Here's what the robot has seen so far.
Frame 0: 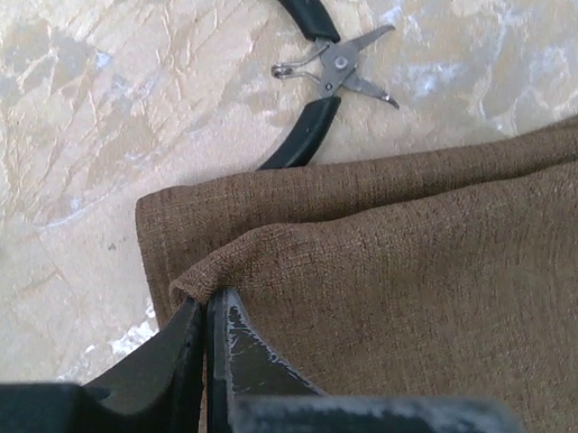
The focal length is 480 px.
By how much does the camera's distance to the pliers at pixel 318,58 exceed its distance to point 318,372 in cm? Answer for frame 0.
2.7 cm
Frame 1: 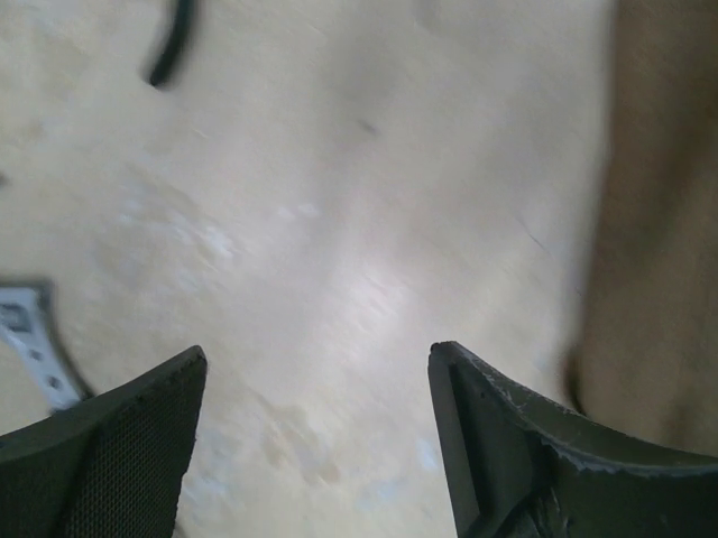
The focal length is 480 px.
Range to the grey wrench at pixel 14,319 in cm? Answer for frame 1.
29.3 cm
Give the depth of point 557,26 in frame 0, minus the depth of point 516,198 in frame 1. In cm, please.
-4.3 cm
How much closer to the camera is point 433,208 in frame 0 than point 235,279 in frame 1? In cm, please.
10.8 cm
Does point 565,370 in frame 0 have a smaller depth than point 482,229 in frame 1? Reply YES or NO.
YES
